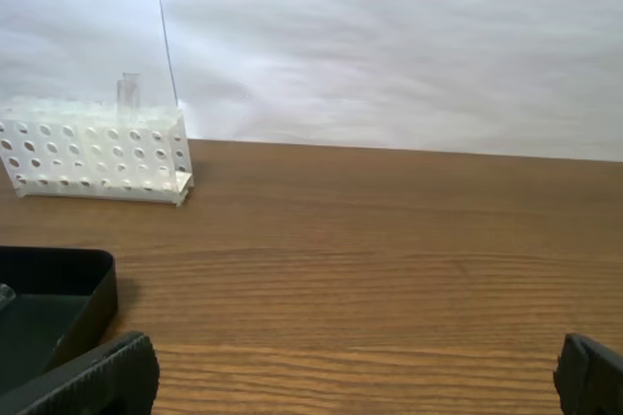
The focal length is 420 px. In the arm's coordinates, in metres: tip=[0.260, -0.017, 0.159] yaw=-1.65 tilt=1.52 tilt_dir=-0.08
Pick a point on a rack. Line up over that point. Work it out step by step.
Rack: at (91, 154)
Going straight down, the gripper lands: below the image
Error right in the image ≈ -0.272 m
Error up in the image ≈ 0.331 m
Image right, in the arm's axes = (cos(yaw), sin(yaw)) = (cos(-1.65), sin(-1.65)) = (-0.079, -0.997)
Image up, in the arm's axes = (-sin(yaw), cos(yaw)) = (0.997, -0.079)
Move = error right × image right + error up × image up = -0.272 × (-0.079, -0.997) + 0.331 × (0.997, -0.079) = (0.351, 0.245) m
Goal = tip + move = (0.260, -0.017) + (0.351, 0.245) = (0.611, 0.228) m
Length of the move = √(0.351² + 0.245²) = 0.428 m
Already lined up (within 0.02 m)? 0.428 ≥ 0.02, so no
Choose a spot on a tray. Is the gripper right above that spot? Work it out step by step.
Tray: at (39, 257)
Going straight down, the gripper lands: below the image
Error right in the image ≈ -0.239 m
Error up in the image ≈ 0.188 m
Image right, in the arm's axes = (cos(yaw), sin(yaw)) = (cos(-1.65), sin(-1.65)) = (-0.079, -0.997)
Image up, in the arm's axes = (-sin(yaw), cos(yaw)) = (0.997, -0.079)
Move = error right × image right + error up × image up = -0.239 × (-0.079, -0.997) + 0.188 × (0.997, -0.079) = (0.206, 0.223) m
Goal = tip + move = (0.260, -0.017) + (0.206, 0.223) = (0.466, 0.206) m
Length of the move = √(0.206² + 0.223²) = 0.304 m
Lined up (within 0.02 m)? 0.304 ≥ 0.02, so no
